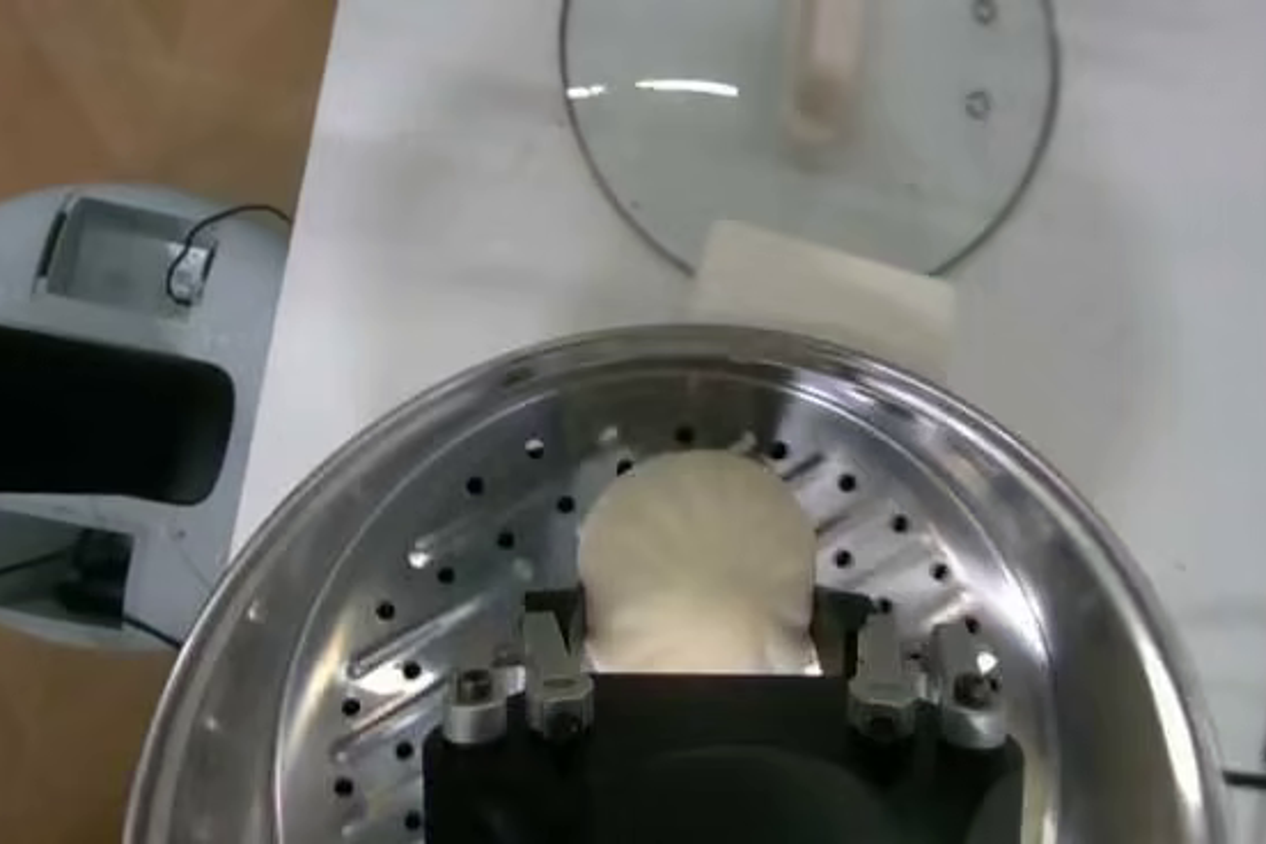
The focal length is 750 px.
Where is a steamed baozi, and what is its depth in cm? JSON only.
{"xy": [691, 567], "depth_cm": 22.7}
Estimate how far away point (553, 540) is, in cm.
26.7
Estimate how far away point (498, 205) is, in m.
0.42
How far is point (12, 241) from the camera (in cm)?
90.3
